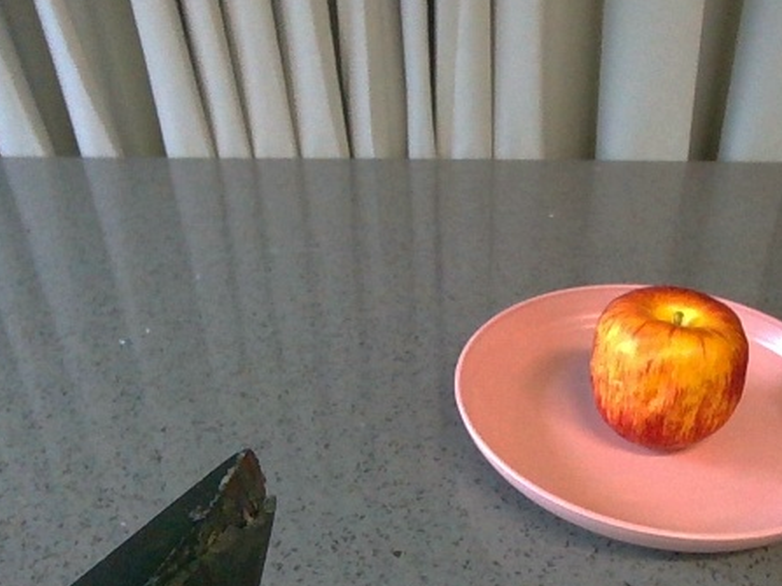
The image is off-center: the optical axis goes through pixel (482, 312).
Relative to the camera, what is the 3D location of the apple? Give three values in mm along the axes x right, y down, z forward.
(78, 23, 289)
